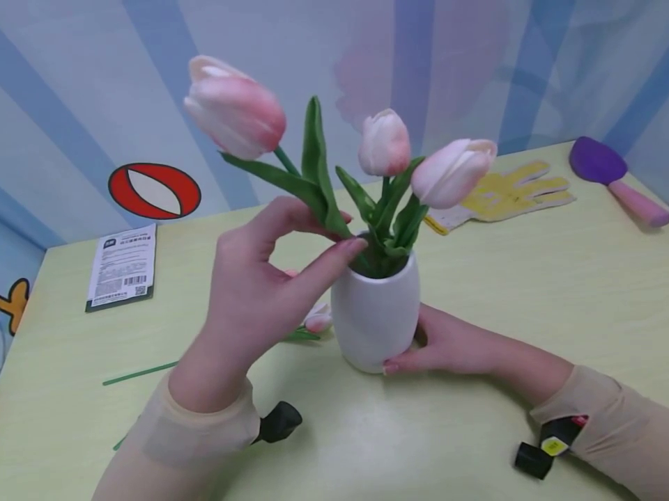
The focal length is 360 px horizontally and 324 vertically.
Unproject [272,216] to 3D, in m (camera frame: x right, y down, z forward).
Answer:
(-0.039, -0.023, 0.221)

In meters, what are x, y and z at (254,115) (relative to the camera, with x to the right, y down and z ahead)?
(-0.032, -0.060, 0.142)

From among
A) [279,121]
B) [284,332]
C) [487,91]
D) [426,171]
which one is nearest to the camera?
[279,121]

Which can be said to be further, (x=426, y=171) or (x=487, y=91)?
(x=487, y=91)

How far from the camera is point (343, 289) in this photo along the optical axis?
286 millimetres

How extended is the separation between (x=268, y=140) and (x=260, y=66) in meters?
0.367

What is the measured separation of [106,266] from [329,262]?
0.504 metres

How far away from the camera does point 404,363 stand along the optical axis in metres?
0.372

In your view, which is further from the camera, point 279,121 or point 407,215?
point 407,215

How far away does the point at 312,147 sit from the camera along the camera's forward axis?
19.6cm

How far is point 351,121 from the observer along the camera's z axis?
1.754 feet

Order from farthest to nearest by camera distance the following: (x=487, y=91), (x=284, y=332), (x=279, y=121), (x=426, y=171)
(x=487, y=91), (x=284, y=332), (x=426, y=171), (x=279, y=121)

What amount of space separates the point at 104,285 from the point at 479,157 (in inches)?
22.87

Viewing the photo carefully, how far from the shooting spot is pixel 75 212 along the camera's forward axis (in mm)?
565

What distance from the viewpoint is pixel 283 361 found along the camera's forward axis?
464 mm

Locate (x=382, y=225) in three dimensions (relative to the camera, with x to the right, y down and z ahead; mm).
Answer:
(35, -20, 272)

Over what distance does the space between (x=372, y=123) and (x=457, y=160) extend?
2.36 inches

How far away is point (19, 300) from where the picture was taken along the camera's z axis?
1.763ft

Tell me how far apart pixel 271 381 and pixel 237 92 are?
0.406m

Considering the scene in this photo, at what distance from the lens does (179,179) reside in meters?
0.554

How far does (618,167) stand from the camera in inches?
24.37

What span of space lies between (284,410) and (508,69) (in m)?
0.576
